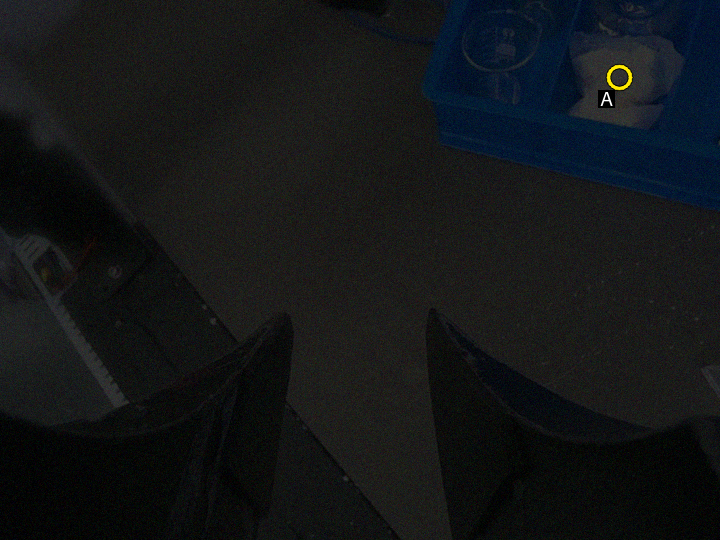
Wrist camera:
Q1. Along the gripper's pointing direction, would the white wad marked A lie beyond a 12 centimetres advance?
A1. yes

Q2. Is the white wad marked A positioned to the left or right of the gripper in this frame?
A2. right

